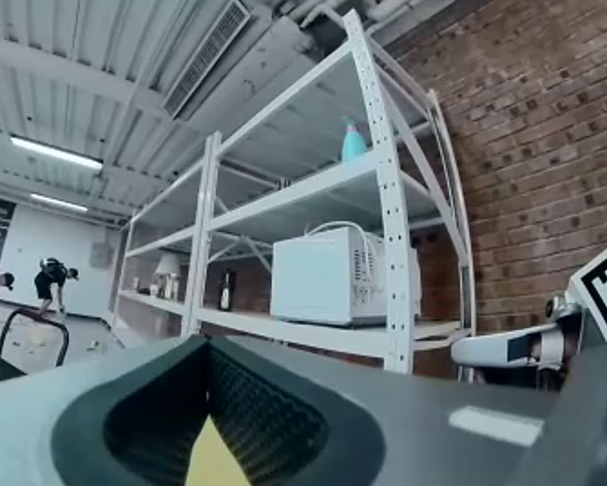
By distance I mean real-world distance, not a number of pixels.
the spot at x=194, y=213 to the spot at x=298, y=147 straight line - 1.35 m
distance camera to the spot at x=173, y=69 - 1.83 m
the spot at x=173, y=69 to the spot at x=185, y=187 dist - 1.11 m
camera range to the spot at x=185, y=95 - 1.76 m
the spot at x=194, y=213 camera depth - 2.31 m
camera range to the spot at x=298, y=147 - 1.37 m
which farther the spot at x=185, y=187 vs the spot at x=234, y=236 - the spot at x=185, y=187
